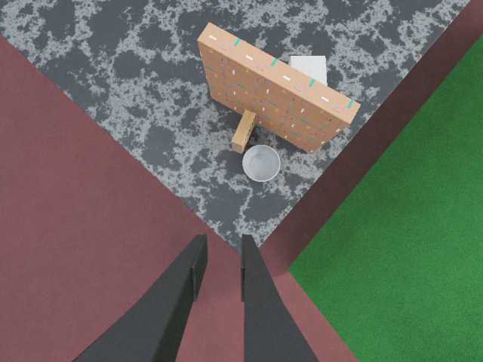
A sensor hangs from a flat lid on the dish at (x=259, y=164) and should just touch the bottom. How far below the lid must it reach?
1.8 centimetres.
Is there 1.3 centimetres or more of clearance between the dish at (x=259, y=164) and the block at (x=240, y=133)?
No.
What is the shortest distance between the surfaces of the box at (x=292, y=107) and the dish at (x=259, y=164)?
3.5 centimetres.
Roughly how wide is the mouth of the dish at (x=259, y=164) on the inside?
6.8 centimetres.
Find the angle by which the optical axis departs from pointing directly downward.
7 degrees.
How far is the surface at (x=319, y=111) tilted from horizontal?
89 degrees.
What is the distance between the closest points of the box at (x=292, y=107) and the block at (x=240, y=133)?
0.7 centimetres.
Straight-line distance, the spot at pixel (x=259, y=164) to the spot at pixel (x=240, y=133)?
8.1 centimetres.
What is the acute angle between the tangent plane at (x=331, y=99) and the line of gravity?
90 degrees.
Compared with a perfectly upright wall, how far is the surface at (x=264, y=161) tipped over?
90 degrees.
